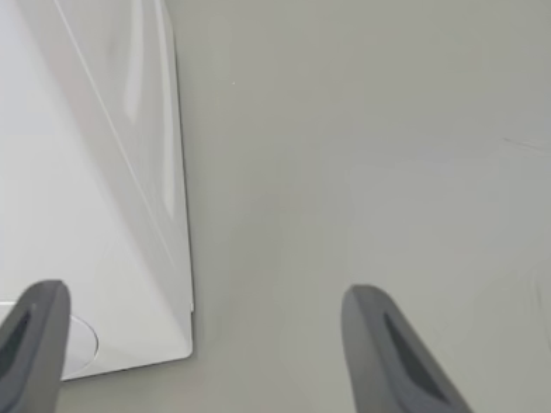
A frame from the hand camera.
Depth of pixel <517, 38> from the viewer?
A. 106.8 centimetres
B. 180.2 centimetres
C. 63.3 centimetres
C

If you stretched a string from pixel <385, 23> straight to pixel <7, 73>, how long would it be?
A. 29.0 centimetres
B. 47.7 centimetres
B

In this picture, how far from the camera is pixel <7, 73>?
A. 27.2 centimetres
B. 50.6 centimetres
A

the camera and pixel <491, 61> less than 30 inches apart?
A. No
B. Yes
B

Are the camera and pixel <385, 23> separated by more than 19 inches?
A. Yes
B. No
A

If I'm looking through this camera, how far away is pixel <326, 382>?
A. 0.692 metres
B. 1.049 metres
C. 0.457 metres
C

